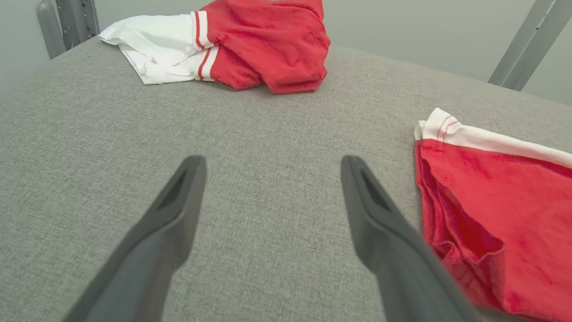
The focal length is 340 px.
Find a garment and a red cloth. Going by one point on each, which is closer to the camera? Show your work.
Garment: pixel (566, 236), depth ≈ 20.0 cm
Red cloth: pixel (267, 34), depth ≈ 31.8 cm
Compare the depths: 20.0 < 31.8
Closer: garment
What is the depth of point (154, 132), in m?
0.263
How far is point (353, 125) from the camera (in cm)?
29.3
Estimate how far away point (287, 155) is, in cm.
25.6
